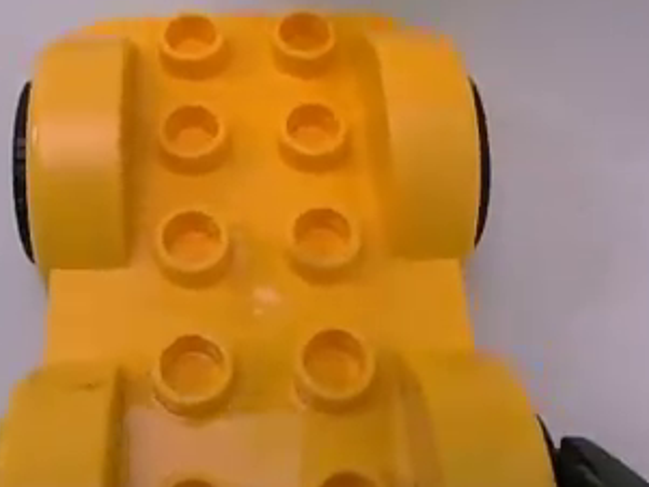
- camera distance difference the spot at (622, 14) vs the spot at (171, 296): 0.056 m
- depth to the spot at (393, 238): 0.107 m
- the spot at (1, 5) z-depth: 0.145 m
